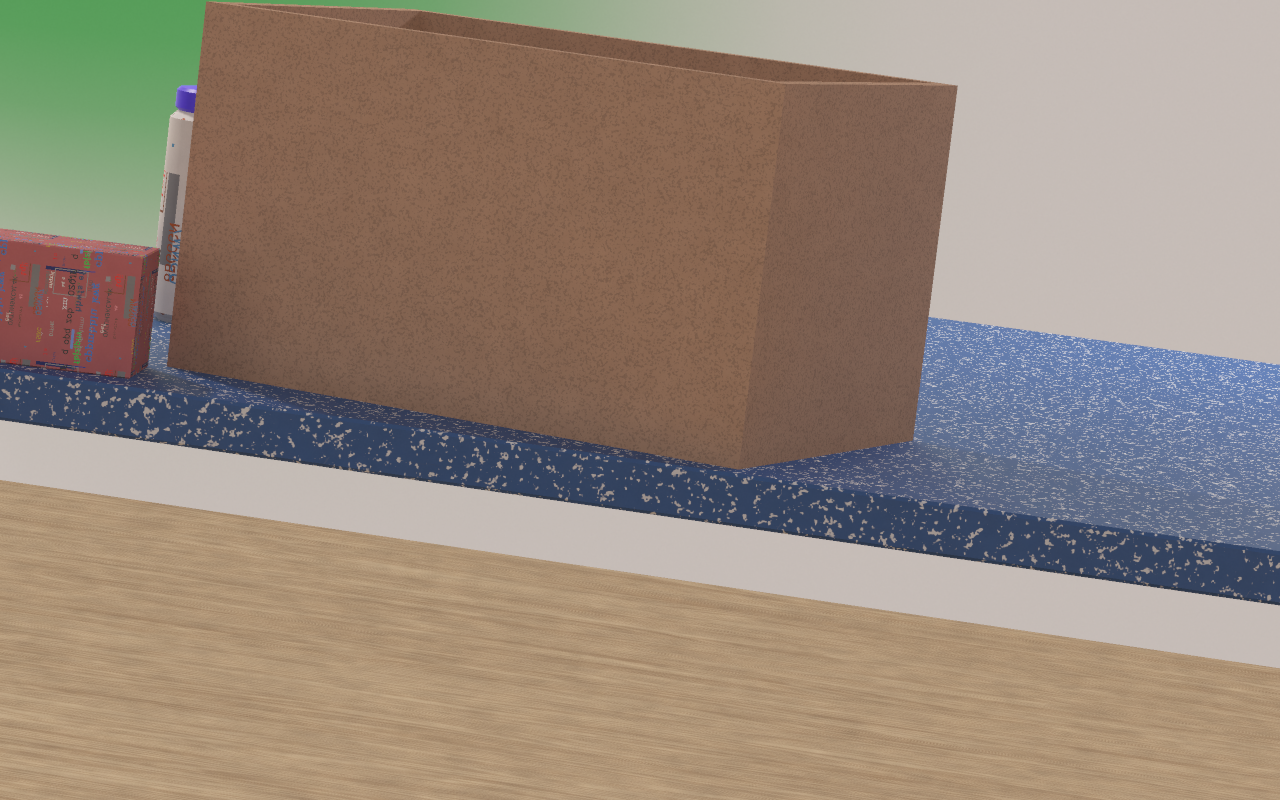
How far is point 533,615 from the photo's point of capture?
7.023 meters

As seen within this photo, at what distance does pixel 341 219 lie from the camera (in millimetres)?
2828

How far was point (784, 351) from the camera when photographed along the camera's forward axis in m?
2.759

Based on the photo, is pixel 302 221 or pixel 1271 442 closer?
pixel 302 221

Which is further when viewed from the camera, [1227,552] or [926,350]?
[926,350]

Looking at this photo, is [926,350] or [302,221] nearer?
[302,221]

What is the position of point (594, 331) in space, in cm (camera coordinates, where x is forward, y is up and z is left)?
(276.0, 3.9, 2.6)

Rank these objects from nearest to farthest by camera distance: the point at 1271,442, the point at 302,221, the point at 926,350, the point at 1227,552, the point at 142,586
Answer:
1. the point at 1227,552
2. the point at 302,221
3. the point at 1271,442
4. the point at 926,350
5. the point at 142,586

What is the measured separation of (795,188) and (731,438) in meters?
0.147

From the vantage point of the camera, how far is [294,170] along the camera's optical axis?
111.80 inches

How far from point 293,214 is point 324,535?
4.719 m

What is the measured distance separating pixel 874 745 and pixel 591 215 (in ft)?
11.881

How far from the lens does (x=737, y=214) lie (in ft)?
8.915

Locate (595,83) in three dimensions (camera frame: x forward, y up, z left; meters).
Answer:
(2.751, 0.181, 0.025)

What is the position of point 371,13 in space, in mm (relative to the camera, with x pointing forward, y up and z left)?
(3019, 243, 169)

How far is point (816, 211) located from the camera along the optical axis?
2768mm

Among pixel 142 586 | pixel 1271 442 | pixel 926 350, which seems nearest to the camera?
pixel 1271 442

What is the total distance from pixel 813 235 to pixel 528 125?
176mm

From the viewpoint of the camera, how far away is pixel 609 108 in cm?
274.8

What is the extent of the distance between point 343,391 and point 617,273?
193mm

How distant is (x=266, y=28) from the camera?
111.91 inches

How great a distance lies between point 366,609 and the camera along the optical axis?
6.902 m

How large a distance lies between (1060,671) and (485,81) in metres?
4.401
